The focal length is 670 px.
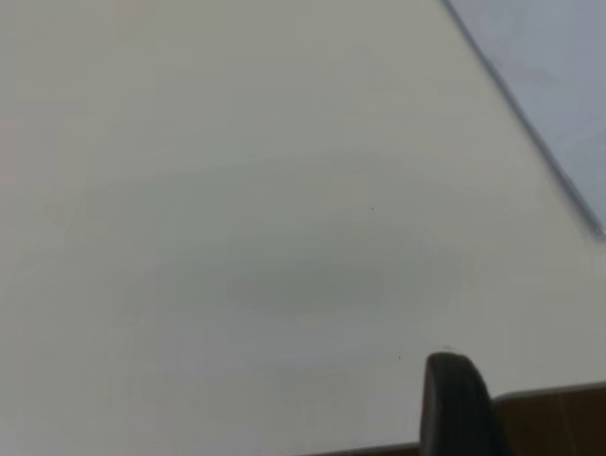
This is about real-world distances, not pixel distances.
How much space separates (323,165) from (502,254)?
15.6 cm

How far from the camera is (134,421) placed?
1.521 ft

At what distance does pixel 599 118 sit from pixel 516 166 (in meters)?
0.08

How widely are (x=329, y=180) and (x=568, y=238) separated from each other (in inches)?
7.32

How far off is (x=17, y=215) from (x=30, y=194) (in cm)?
2.1

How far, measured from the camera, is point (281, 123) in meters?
0.57

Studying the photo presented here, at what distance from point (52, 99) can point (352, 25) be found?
0.27m

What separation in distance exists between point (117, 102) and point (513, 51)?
34.4 cm

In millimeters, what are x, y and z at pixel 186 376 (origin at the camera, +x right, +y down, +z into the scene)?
(-83, 105, 476)

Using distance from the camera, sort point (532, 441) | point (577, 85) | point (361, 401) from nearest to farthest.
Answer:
point (361, 401), point (577, 85), point (532, 441)

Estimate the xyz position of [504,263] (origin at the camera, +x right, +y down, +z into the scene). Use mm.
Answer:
(149, 27, 499)

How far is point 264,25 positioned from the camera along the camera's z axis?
62.0 cm

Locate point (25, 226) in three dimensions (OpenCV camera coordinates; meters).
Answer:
(-0.221, -0.001, 0.543)

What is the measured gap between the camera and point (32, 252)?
20.91 inches

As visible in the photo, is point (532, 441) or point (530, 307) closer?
point (530, 307)

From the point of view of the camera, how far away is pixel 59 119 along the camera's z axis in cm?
58.9

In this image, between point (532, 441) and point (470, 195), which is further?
point (532, 441)

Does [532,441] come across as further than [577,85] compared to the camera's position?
Yes

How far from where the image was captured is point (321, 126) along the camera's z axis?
56.6 cm

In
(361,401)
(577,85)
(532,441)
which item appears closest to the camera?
(361,401)

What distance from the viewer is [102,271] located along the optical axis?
51.9cm

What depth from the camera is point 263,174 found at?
0.55m

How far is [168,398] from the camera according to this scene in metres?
0.47
